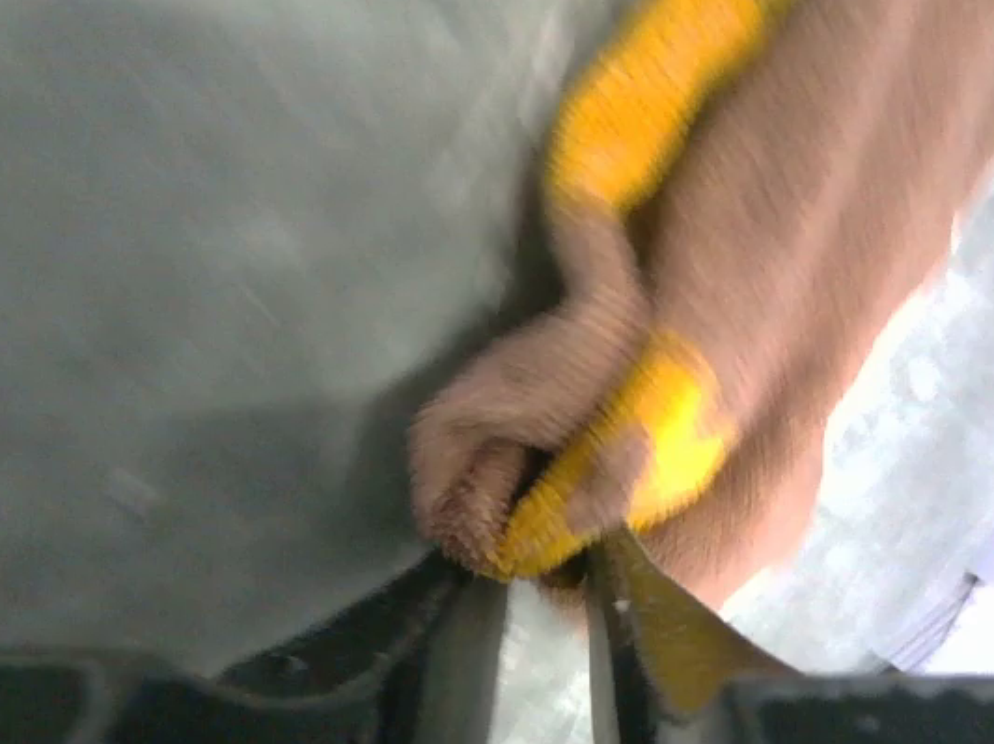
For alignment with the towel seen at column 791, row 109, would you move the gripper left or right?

right

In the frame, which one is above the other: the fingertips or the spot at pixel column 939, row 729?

the fingertips

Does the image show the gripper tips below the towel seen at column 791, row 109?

yes

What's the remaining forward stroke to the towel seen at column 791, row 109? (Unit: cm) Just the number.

4.0

